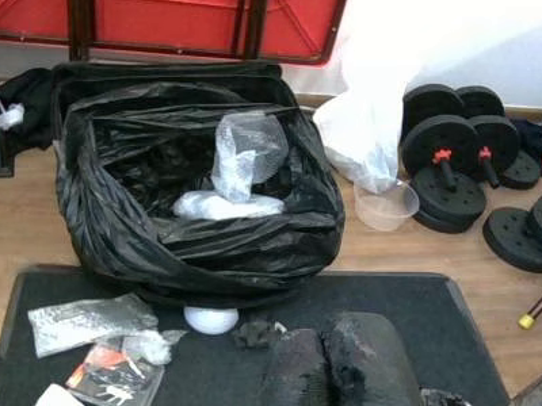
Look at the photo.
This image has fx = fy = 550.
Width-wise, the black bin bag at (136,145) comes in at 452 mm.
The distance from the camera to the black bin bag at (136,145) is 914 mm.
